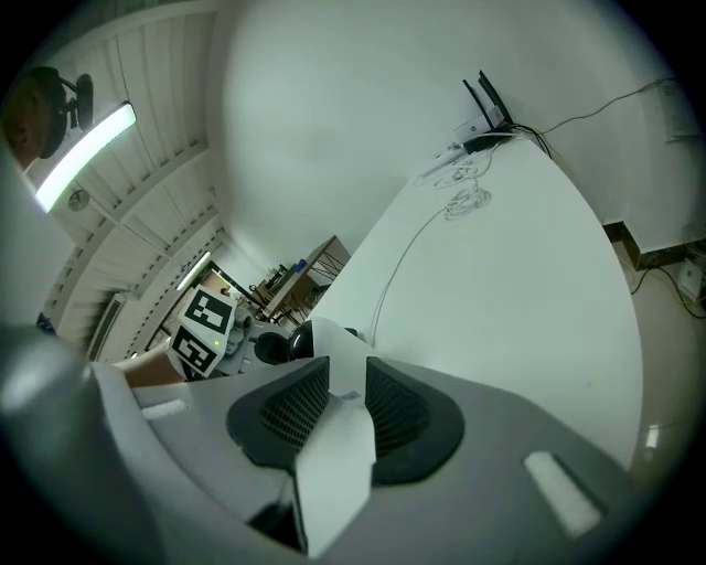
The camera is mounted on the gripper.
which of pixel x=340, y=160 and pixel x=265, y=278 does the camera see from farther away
pixel x=265, y=278

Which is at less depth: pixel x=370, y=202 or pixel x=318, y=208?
pixel x=370, y=202

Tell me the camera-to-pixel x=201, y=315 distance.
5.8 inches

